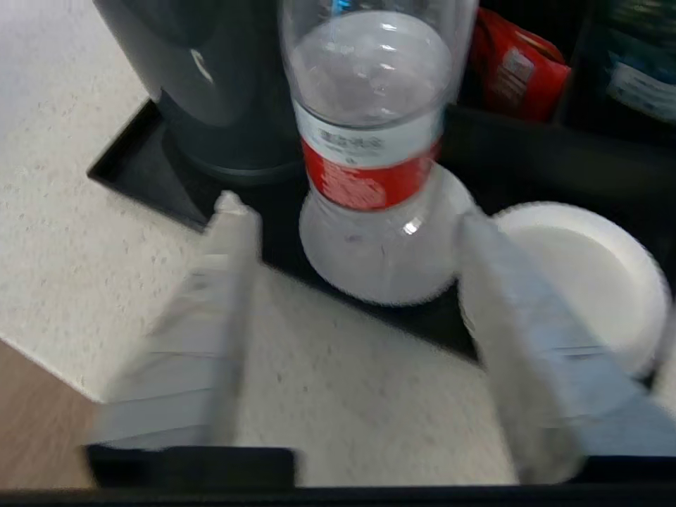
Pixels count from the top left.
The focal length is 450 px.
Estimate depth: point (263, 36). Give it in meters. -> Seen from the camera, point (263, 36) lies at a depth of 0.208m.
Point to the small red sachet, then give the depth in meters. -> (518, 74), 0.251m
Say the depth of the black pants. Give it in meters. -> I'd need a view that shows the black pants, and this one doesn't.
